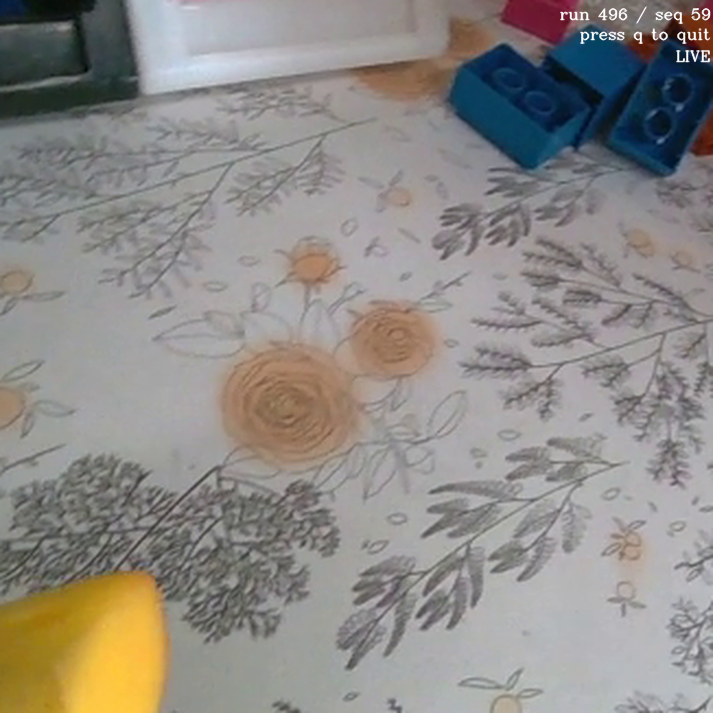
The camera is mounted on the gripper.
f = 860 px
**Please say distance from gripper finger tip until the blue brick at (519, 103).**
28.2 cm

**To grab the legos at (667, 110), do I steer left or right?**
right

